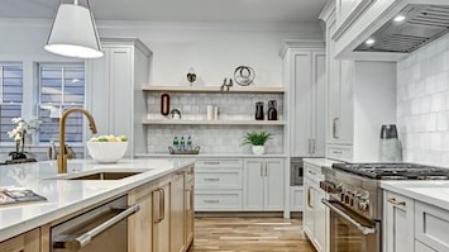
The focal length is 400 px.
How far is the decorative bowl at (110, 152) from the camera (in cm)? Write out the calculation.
Edges: (87, 148), (127, 151)
Actual size ≈ 28.6 cm
Size in pixels = √((127 − 87)² + (151 − 148)²) = 40 px
Depth = focal length × actual size / size in pixels = 400 × 28.6 / 40 = 286.0 cm
